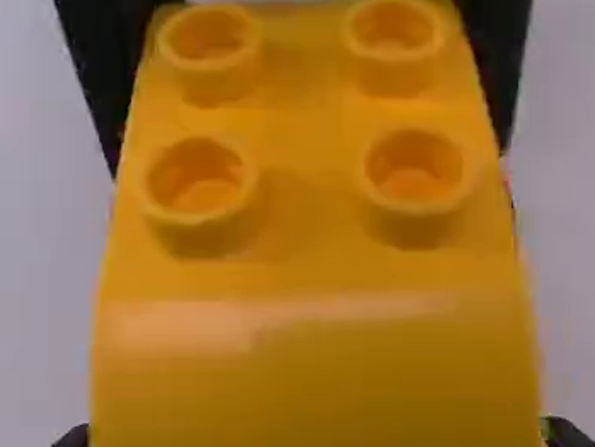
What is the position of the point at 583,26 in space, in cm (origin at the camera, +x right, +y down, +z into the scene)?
(7.0, -4.8, 15.9)

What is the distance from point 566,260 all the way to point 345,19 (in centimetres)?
8.2

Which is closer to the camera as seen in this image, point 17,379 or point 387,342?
point 387,342

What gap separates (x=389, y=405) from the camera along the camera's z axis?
50mm

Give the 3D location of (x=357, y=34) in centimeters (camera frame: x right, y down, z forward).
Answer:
(0.6, -1.8, 6.2)

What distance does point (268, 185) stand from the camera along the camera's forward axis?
56mm

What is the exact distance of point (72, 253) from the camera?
13.3cm

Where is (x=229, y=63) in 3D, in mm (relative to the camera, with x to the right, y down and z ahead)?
(-6, -14, 60)

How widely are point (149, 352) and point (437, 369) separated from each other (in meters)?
0.022

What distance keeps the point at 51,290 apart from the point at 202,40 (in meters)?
0.080

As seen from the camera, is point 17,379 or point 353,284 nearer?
point 353,284

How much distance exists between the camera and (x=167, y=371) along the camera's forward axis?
0.168ft

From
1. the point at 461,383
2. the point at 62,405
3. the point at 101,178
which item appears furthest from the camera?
the point at 101,178

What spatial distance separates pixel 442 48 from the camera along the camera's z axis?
0.060 meters

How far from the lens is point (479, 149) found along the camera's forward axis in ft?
0.183

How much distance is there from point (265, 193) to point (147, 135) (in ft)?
0.041

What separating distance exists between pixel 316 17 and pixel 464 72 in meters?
0.016

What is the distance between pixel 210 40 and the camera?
64 millimetres

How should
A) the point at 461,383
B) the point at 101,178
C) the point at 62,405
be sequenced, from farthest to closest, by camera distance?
the point at 101,178 → the point at 62,405 → the point at 461,383

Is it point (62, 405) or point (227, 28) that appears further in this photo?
point (62, 405)

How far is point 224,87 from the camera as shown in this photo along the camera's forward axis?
6.1cm

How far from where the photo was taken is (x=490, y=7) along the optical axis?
0.065 m

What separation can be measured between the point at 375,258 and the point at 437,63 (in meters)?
0.020
